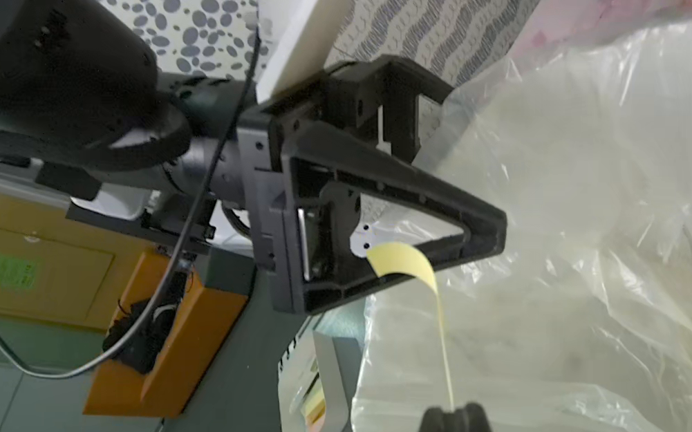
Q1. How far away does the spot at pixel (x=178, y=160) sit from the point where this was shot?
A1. 22.7 centimeters

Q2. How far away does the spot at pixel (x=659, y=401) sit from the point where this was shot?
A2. 21.5 centimeters

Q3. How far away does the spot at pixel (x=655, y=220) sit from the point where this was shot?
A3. 21.8 centimeters

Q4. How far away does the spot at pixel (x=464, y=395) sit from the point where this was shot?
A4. 22.7 centimeters

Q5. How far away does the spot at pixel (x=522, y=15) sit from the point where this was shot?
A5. 70.1 centimeters

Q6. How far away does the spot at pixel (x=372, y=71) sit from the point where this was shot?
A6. 21.7 centimeters

